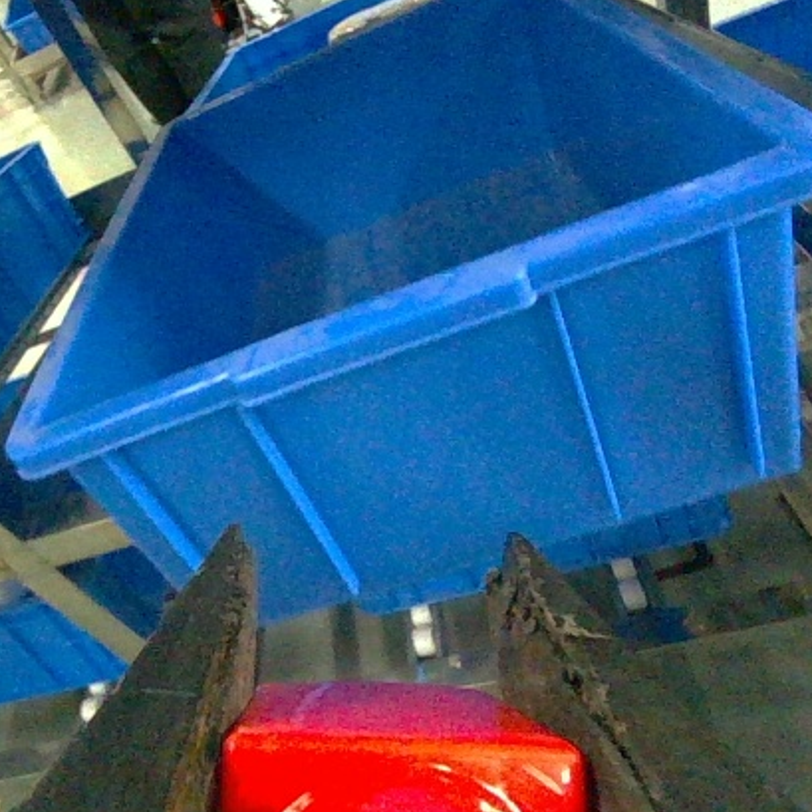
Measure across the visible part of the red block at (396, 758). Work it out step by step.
True size ≈ 3.3 cm
Edges: (223, 758), (582, 758)
Size in pixels = 582 - 223 = 359 px
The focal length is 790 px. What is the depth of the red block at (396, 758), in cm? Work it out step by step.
Distance from the camera = focal length × true size / size in pixels = 790 × 3.3 / 359 = 7.3 cm
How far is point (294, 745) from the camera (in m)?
0.072
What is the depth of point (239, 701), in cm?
8.1
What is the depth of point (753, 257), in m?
0.297
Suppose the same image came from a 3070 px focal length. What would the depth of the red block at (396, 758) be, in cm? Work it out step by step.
Distance from the camera = focal length × true size / size in pixels = 3070 × 3.3 / 359 = 28.2 cm
